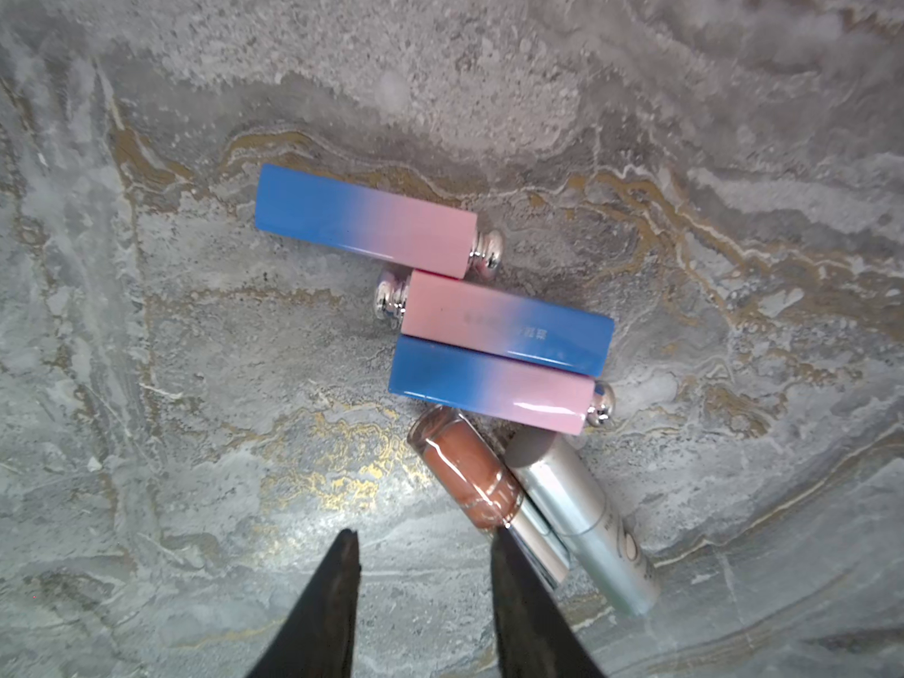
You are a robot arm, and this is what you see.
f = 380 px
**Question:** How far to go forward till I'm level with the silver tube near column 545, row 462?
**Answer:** 3.8 cm

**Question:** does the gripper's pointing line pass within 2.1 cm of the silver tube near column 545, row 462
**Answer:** no

